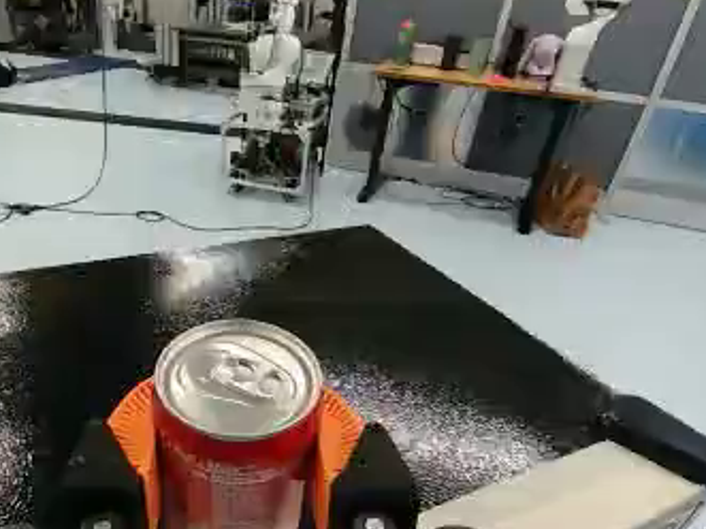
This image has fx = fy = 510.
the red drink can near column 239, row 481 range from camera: 15.7 cm
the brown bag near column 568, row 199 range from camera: 318.6 cm
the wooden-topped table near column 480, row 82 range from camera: 298.5 cm
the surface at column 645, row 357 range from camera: 211.7 cm
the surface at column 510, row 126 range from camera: 354.2 cm
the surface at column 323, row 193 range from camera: 325.9 cm
